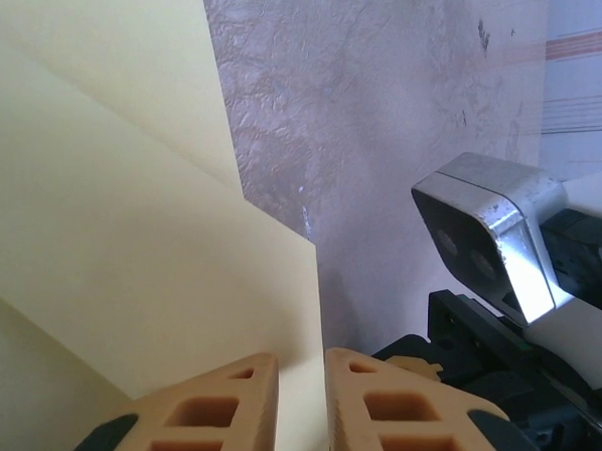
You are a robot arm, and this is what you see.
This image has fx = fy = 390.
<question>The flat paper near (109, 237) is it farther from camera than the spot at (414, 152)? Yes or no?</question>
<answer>no</answer>
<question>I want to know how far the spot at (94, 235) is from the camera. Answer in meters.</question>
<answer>0.075 m</answer>
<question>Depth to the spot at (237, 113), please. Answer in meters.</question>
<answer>0.104 m</answer>
